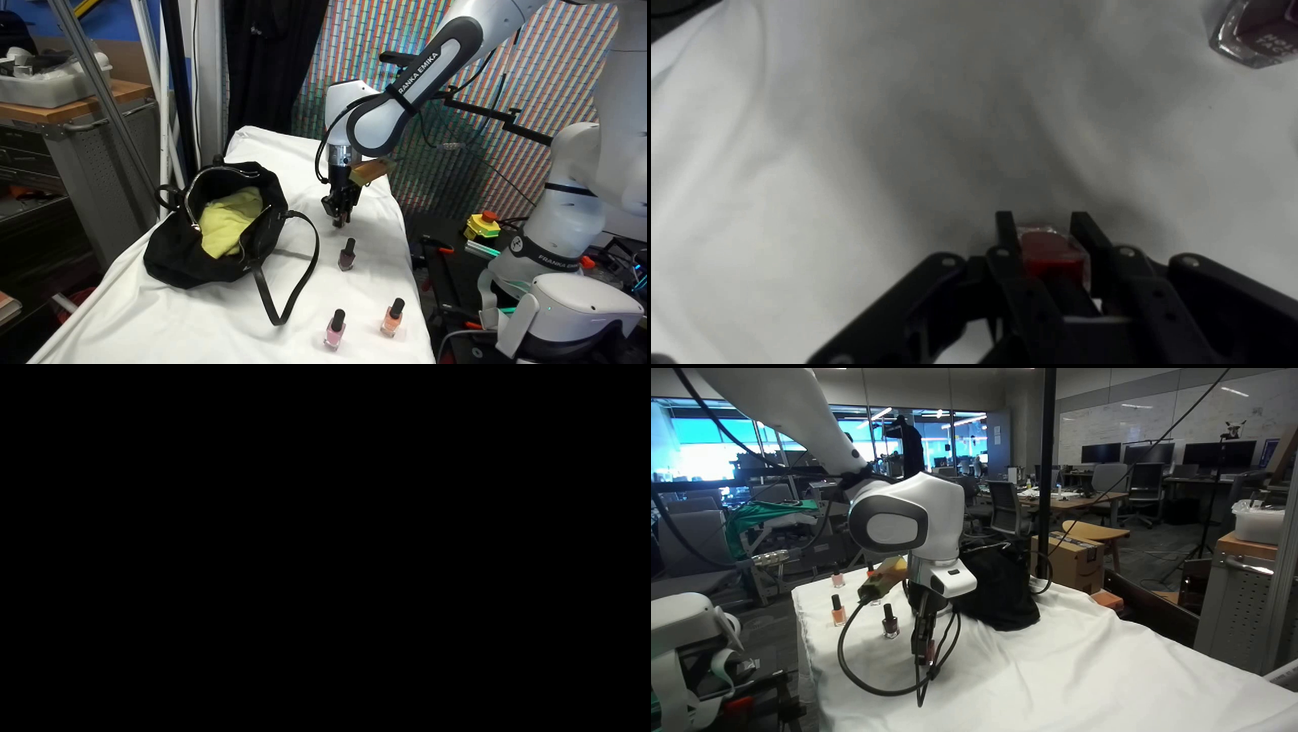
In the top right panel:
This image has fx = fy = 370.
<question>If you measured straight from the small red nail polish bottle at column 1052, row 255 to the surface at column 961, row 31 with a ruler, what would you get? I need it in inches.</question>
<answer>Roughly 4 in in a straight line.</answer>
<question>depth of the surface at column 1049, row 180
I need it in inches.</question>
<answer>About 7 in from the camera.</answer>
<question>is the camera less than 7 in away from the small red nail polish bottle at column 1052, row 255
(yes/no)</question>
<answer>yes</answer>
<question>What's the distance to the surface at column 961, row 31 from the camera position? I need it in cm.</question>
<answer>It's roughly 17 cm from the lens.</answer>
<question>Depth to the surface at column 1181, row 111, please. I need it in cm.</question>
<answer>Depth: 18 cm.</answer>
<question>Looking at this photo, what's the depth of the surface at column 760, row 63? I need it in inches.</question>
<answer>I'd say 7 in.</answer>
